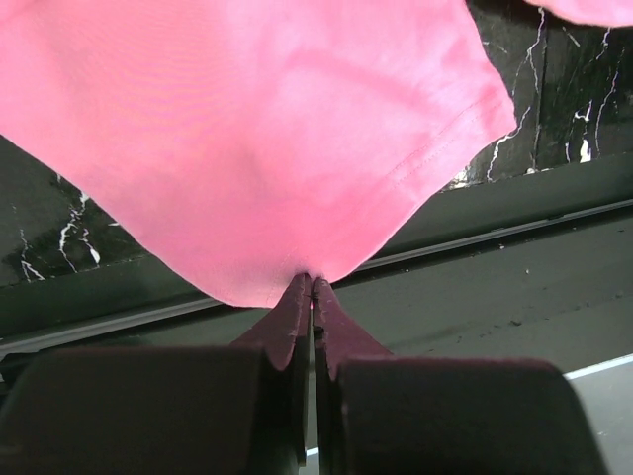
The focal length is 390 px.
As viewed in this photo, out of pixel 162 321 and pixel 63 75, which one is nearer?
pixel 63 75

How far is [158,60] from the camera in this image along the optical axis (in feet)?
0.51

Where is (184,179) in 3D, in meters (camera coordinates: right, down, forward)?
(-0.060, -0.028, 0.173)

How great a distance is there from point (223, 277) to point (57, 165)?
8.4cm

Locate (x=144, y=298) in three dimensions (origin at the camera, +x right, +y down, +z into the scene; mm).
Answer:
(-96, 32, 212)

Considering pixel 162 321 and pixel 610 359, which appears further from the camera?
pixel 610 359

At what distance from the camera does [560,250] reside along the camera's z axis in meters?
0.24

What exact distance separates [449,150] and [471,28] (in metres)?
0.06

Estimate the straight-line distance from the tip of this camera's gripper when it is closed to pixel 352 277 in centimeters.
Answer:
7.9

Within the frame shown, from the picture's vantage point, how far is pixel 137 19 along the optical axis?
0.494ft

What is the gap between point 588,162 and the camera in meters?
0.23

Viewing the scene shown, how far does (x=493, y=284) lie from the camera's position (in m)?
0.24

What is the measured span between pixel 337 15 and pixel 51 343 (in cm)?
22.1

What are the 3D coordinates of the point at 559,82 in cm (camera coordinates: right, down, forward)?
(12.7, -8.4, 20.1)

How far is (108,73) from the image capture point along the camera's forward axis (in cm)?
15.5

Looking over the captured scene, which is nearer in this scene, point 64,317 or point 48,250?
point 48,250

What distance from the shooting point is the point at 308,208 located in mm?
183

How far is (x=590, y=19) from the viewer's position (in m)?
0.18

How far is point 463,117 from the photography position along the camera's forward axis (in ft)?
0.61

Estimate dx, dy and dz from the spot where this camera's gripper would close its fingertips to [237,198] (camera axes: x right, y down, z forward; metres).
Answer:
(-0.035, -0.039, 0.029)

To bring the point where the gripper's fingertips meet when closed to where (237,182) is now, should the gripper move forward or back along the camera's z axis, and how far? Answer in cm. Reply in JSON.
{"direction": "forward", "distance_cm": 2.8}

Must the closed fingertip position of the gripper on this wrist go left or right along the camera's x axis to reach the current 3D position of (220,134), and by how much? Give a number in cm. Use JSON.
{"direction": "left", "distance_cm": 4.1}

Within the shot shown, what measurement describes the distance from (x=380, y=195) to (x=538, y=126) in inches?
3.97

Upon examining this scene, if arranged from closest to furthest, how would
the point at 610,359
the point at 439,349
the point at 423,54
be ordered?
1. the point at 423,54
2. the point at 439,349
3. the point at 610,359

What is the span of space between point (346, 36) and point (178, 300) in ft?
0.52

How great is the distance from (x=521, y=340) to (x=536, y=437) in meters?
0.27

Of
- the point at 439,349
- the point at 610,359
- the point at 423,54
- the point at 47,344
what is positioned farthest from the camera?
the point at 610,359
